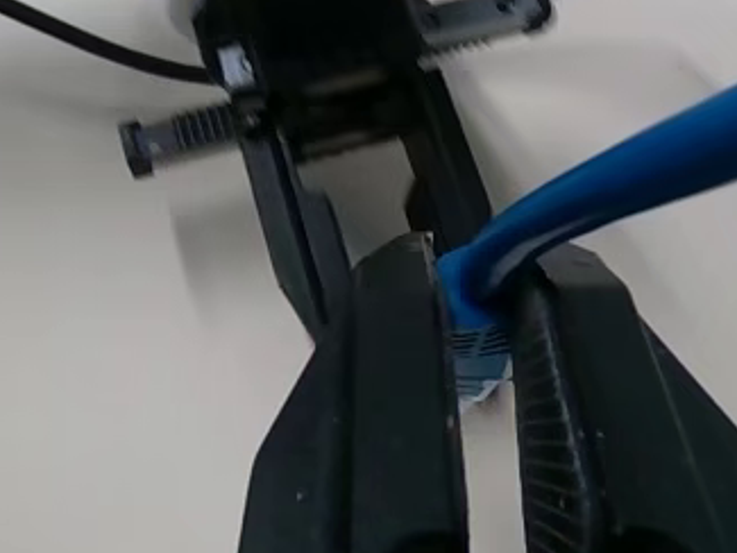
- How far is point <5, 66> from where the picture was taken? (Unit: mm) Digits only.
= 288
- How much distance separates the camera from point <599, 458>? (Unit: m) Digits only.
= 0.065
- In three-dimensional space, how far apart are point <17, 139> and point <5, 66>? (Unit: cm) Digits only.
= 3.5
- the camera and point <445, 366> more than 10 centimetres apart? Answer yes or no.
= no
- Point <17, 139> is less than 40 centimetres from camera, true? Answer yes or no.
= yes
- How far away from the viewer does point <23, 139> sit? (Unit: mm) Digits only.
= 269
